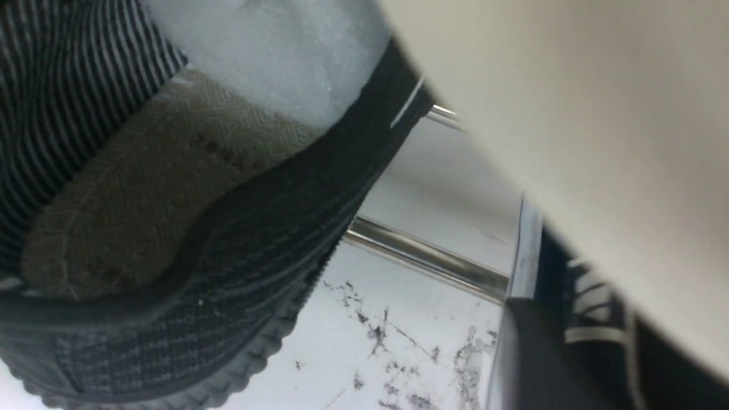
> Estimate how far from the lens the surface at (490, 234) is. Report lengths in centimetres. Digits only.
26
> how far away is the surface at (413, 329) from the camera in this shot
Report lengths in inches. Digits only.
9
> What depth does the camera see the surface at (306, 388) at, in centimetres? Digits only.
22
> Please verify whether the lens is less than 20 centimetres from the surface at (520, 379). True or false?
True.
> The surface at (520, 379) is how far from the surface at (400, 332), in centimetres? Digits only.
16
